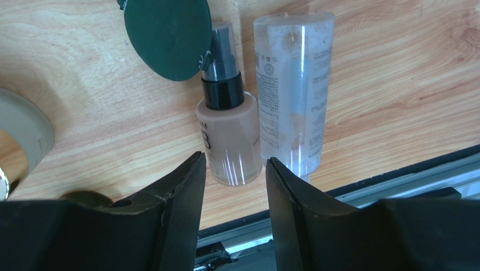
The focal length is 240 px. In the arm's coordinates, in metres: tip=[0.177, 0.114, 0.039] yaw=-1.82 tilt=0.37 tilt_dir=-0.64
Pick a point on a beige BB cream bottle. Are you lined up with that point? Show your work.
Beige BB cream bottle: pixel (227, 109)
Going straight down, the gripper lands at: (235, 162)
Gap right in the picture ≈ -0.003 m
Gap up in the picture ≈ 0.033 m
Picture right, in the arm's axes = (cos(yaw), sin(yaw)) = (cos(-1.82), sin(-1.82)) = (-0.247, -0.969)
Picture up, in the arm's axes = (-sin(yaw), cos(yaw)) = (0.969, -0.247)
Move = gap right × picture right + gap up × picture up = -0.003 × (-0.247, -0.969) + 0.033 × (0.969, -0.247) = (0.033, -0.005) m
Goal = tip + move = (0.177, 0.114) + (0.033, -0.005) = (0.210, 0.109) m
Distance to move = √(0.033² + (-0.005)²) = 0.033 m
Lined up (within 0.02 m)? 0.033 ≥ 0.02, so no
